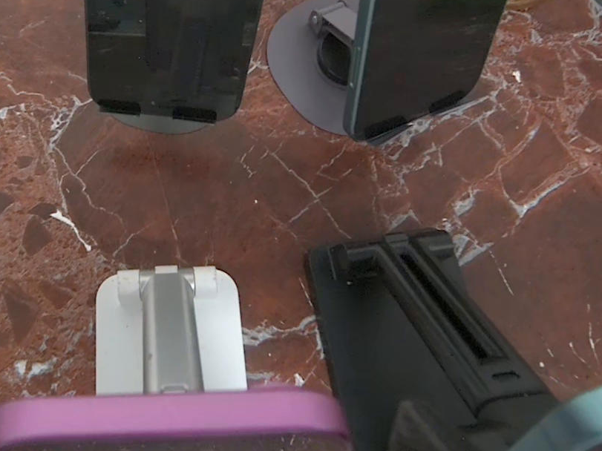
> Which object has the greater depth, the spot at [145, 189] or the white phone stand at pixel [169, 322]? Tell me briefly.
Probably the spot at [145, 189].
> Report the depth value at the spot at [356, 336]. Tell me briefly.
That's 25 cm.
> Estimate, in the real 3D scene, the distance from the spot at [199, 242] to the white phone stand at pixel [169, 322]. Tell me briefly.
I'd say 6 cm.
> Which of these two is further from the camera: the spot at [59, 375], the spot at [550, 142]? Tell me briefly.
The spot at [550, 142] sits farther back.
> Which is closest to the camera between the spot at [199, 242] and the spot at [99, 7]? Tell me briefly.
Looks like the spot at [99, 7].
